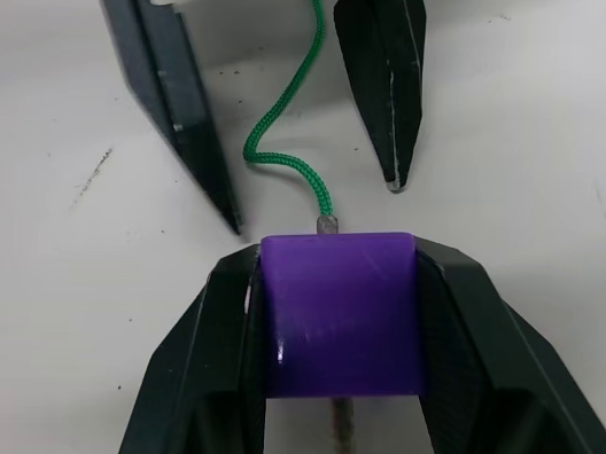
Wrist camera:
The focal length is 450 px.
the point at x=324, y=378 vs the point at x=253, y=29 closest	point at x=324, y=378
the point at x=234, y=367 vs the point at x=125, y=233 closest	point at x=234, y=367
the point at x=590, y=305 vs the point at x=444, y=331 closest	point at x=444, y=331
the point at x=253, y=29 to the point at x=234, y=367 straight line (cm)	11.3
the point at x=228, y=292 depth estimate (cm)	7.3
